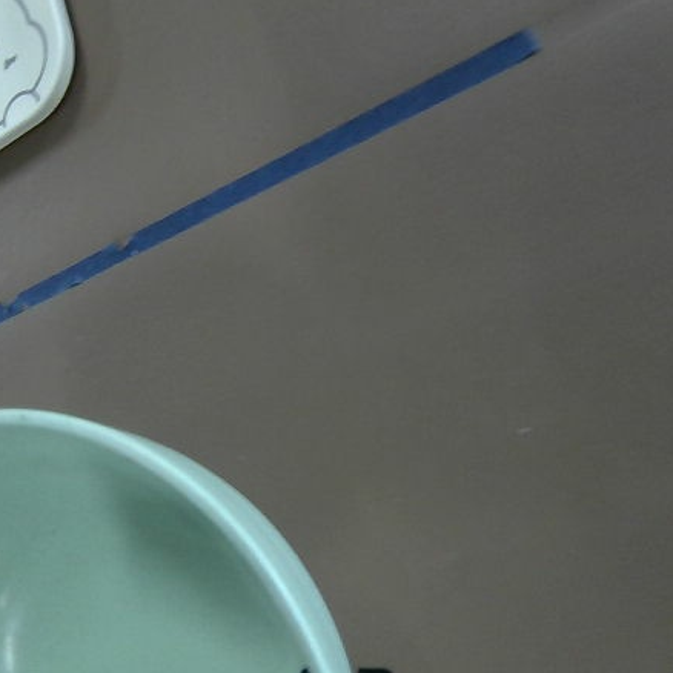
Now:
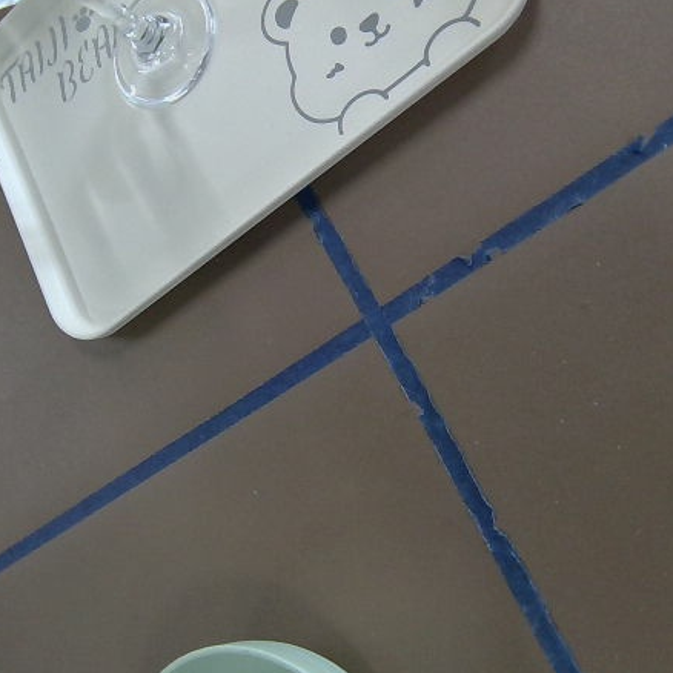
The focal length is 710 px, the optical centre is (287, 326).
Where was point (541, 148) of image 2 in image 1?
[64, 226]
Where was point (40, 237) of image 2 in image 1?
out of view
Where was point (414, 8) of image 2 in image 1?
[4, 69]
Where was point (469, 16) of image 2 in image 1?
[35, 91]
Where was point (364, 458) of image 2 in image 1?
out of view
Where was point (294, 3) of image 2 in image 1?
out of view
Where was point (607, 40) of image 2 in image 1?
[118, 145]
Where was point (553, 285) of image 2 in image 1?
[52, 346]
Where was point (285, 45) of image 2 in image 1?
out of view
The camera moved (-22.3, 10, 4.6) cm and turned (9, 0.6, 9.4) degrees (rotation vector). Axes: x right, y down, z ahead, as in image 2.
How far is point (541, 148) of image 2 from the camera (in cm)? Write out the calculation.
In image 1: (64, 226)
Lens distortion: small
Without the rotation = (64, 226) rotated by (-9, -0.6, -9.4) degrees = (53, 376)
Shift in x = 53 - 541 = -488 px
Pixels from centre = 53 - 287 = -234 px
Depth = (focal length * move right - pixels from centre * move ahead) / shift = (710 * (-22.3) - (-234) * 4.6) / (-488) = (-15833 - (-1076.4)) / (-488) = -14756.6 / (-488) = 30.2 cm
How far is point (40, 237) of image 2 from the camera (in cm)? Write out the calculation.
In image 1: out of view, so can't triangulate
Depth ≈ 43.1 cm
